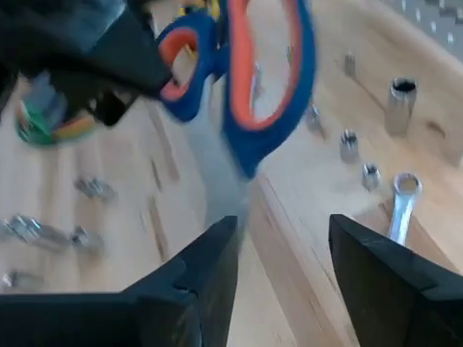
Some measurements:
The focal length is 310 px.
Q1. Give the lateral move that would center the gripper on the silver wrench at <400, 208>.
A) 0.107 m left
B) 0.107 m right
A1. B

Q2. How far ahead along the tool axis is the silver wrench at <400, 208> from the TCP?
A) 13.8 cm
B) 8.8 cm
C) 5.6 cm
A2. A

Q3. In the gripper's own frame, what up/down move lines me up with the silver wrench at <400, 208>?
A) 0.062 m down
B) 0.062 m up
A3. A

